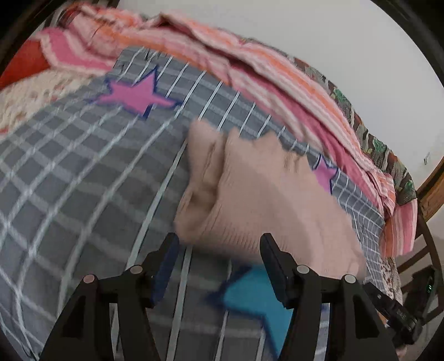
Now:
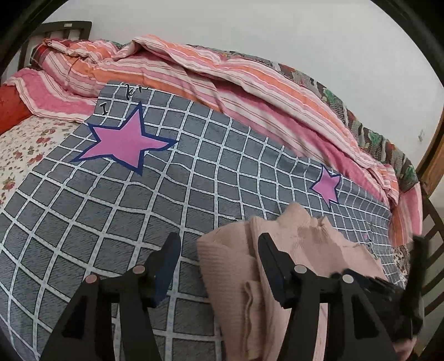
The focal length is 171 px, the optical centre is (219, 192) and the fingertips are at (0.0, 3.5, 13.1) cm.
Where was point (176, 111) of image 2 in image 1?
[187, 79]
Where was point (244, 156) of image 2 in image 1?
[244, 129]
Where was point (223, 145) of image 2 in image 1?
[226, 116]
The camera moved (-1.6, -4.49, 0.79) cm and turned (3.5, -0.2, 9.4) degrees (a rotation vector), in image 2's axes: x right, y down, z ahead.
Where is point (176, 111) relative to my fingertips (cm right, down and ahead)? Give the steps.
In image 1: (187, 79)
Lens distortion: too large to triangulate
Estimated depth ≈ 29.3 cm
Right of the camera ≈ -8.3 cm
Down from the camera ≈ -15.5 cm
From the fingertips = (right, down, depth) - fingertips = (-8.3, -15.5, 29.3) - (0.0, 3.5, 13.1) = (-8.3, -19.0, 16.2) cm
Between the fingers? no
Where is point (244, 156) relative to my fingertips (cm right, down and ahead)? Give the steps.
In image 1: (244, 129)
Lens distortion: too large to triangulate
Estimated depth ≈ 33.0 cm
Right of the camera ≈ 5.0 cm
Down from the camera ≈ -7.2 cm
From the fingertips = (right, down, depth) - fingertips = (5.0, -7.2, 33.0) - (0.0, 3.5, 13.1) = (5.0, -10.7, 19.9) cm
Between the fingers? no
